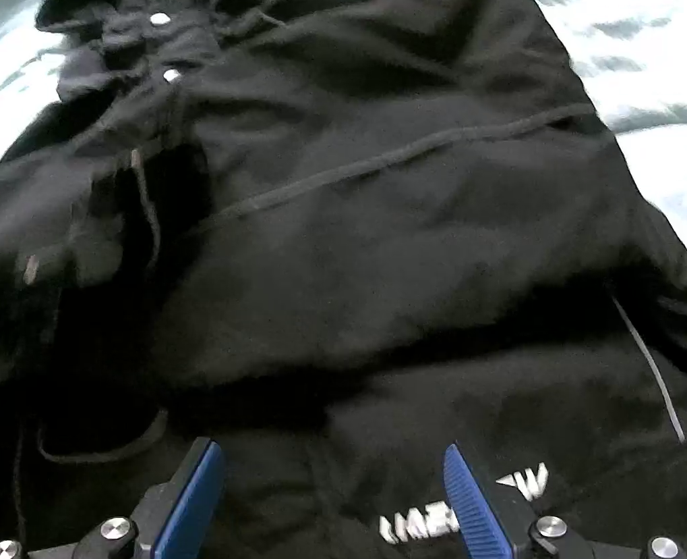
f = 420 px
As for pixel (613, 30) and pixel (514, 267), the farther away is pixel (613, 30).
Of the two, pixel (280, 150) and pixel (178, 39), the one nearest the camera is pixel (280, 150).
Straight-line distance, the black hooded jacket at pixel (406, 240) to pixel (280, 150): 91 mm.
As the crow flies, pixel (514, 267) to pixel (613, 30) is 242 mm.
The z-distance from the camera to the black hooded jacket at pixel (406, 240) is 196 mm.
